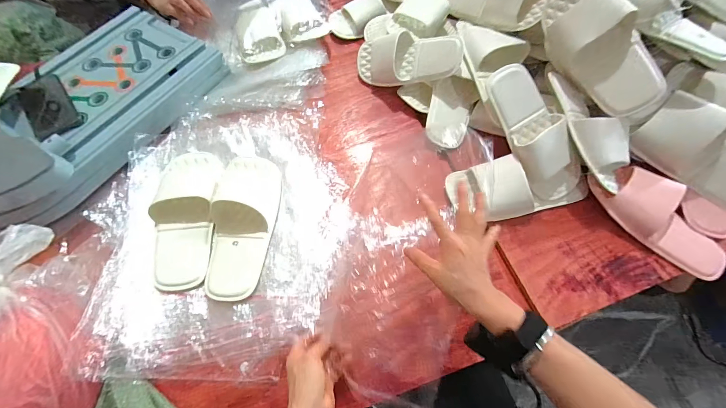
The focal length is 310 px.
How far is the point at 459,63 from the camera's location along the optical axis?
547 millimetres

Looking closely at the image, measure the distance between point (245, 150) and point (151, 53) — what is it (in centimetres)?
29.7

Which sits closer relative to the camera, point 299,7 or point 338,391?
point 338,391

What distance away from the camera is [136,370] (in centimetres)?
42.7

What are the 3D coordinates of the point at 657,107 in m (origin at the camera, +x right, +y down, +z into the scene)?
(0.470, -0.154, 0.490)

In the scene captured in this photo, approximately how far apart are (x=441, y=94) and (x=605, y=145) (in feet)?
0.913

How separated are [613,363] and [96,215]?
4.114 feet

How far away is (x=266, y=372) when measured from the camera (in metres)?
0.447

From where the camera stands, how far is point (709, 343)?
0.832 m

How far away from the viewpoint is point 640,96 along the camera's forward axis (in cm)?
45.0

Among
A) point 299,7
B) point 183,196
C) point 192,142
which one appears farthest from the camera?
point 299,7

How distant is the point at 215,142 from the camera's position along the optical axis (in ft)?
1.933

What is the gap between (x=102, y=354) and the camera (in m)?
0.417

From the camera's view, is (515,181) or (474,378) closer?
(474,378)

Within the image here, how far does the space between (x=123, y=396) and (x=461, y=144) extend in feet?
2.121

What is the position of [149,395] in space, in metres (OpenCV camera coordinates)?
(-0.296, 0.265, 0.426)

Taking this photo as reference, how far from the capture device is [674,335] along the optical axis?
861 mm

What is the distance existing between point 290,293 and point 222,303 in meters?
0.107

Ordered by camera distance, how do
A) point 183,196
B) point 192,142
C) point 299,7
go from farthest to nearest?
point 299,7, point 192,142, point 183,196

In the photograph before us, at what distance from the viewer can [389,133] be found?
24.15 inches

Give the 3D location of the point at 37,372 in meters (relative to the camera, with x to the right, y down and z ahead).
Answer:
(-0.370, 0.192, 0.350)

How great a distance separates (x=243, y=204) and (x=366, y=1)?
526mm

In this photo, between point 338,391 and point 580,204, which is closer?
point 338,391
